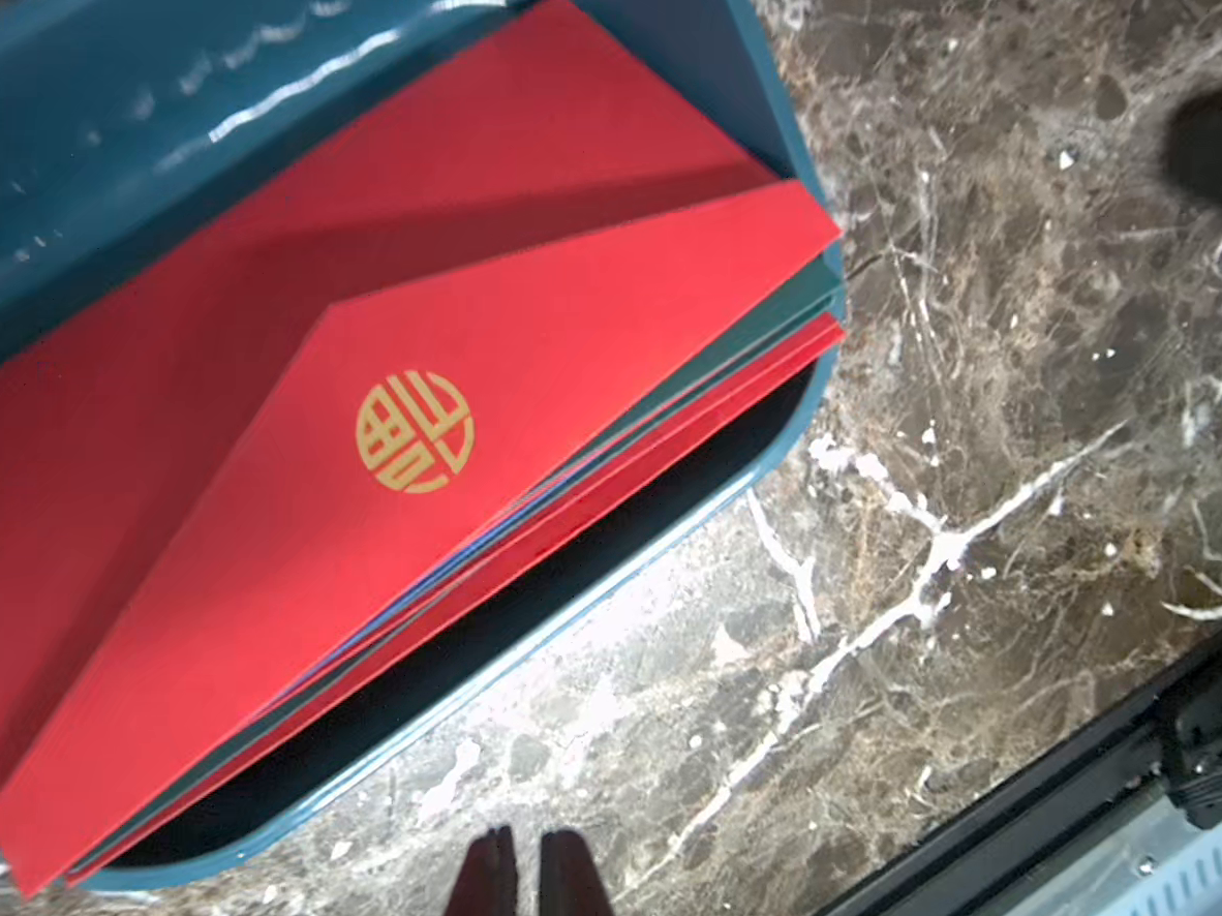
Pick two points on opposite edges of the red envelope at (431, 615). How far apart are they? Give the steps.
Real size: about 21.4 cm
Opposite edges: (69, 878), (836, 322)
Size in pixels = sqrt((836 - 69)^2 + (878 - 322)^2) = 947 px
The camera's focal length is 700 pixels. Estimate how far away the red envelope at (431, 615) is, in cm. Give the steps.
Distance from the camera = focal length * real size / size in pixels = 700 * 21.4 / 947 = 15.8 cm
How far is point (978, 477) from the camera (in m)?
0.288
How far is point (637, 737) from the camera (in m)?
0.265
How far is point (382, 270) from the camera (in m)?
0.174
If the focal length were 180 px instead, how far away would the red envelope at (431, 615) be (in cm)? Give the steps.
Distance from the camera = focal length * real size / size in pixels = 180 * 21.4 / 947 = 4.1 cm
